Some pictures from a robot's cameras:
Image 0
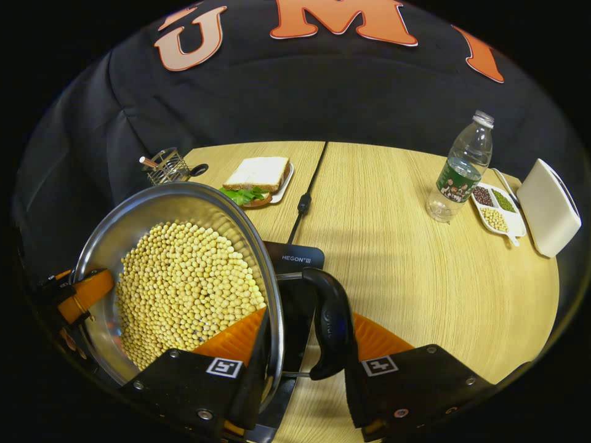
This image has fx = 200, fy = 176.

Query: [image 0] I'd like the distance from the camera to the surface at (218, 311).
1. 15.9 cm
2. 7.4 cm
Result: 1.
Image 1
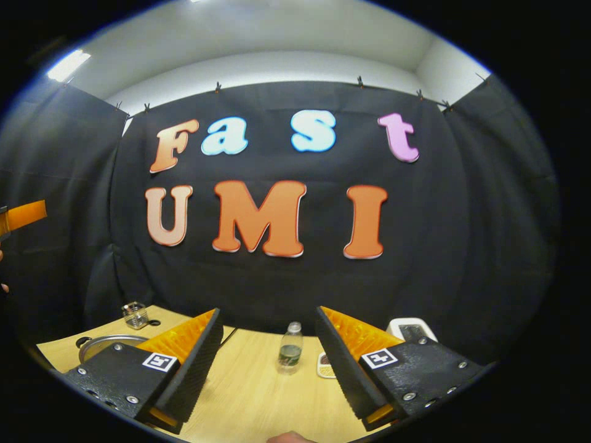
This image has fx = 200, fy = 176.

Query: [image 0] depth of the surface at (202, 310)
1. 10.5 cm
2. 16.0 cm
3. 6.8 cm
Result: 2.
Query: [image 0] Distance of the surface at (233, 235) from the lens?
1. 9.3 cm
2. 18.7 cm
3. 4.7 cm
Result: 2.
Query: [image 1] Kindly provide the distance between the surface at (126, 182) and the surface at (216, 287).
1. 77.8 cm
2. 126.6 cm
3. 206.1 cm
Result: 1.
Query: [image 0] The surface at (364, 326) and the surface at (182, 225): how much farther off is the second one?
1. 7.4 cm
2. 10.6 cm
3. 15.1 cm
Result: 2.
